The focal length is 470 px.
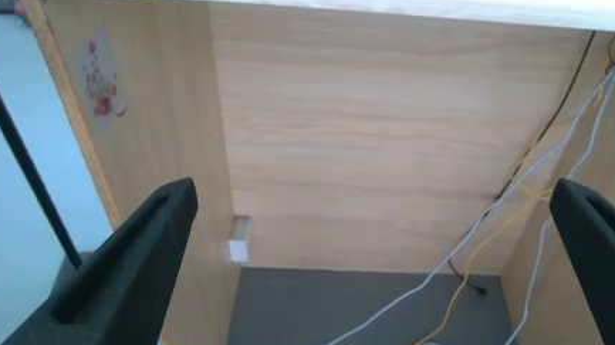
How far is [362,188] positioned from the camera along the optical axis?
43.77 inches

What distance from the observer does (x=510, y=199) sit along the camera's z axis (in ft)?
3.63

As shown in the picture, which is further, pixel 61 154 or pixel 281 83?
pixel 61 154

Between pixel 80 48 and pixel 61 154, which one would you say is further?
pixel 61 154

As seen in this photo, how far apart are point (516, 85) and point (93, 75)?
766mm

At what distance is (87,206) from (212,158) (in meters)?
0.84

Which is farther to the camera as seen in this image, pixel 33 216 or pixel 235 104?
pixel 33 216

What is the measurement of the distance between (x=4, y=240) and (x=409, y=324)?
1.14 meters

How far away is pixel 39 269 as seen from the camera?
1.34 metres

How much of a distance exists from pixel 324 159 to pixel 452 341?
1.850 ft

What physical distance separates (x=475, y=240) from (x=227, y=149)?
0.66 m

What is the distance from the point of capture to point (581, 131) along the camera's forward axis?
0.95 metres

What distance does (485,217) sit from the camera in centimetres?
114.8

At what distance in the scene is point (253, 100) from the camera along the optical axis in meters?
0.97

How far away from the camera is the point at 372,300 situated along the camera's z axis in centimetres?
123.6

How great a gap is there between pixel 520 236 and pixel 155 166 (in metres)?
0.95

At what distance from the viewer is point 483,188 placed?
1.09 m

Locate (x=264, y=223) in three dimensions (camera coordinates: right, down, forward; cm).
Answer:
(-10.5, 13.1, 121.1)

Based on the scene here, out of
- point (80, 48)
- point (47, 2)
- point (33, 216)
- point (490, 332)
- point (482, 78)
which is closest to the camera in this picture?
point (47, 2)

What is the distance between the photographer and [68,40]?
384 mm

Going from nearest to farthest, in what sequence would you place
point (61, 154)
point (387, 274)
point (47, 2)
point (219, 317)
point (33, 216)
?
point (47, 2), point (219, 317), point (387, 274), point (33, 216), point (61, 154)

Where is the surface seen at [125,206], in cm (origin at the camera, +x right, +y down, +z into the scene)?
(-18.3, 3.6, 49.9)

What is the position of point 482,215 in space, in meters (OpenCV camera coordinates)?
(0.430, 0.106, 1.146)
